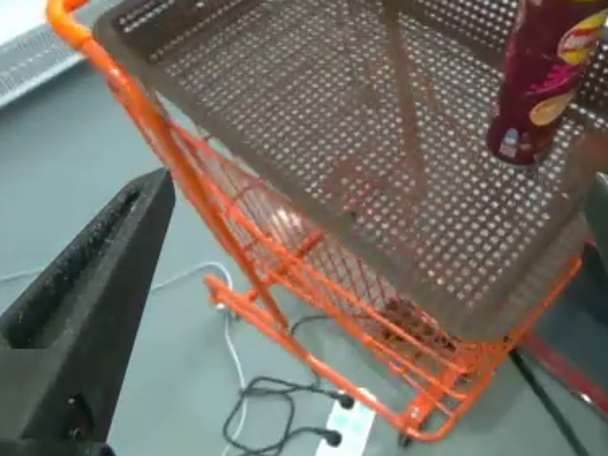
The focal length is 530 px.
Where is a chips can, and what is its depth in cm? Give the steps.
Location: (552, 52)
Endpoints: (510, 39), (583, 71)
Size in pixels = √((583 - 510)² + (71 - 39)²) = 80 px
Actual size ≈ 6.5 cm
Distance from the camera = focal length × actual size / size in pixels = 530 × 6.5 / 80 = 43.1 cm
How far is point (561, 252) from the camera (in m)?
0.40
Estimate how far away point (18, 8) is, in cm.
155.4
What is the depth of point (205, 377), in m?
1.21
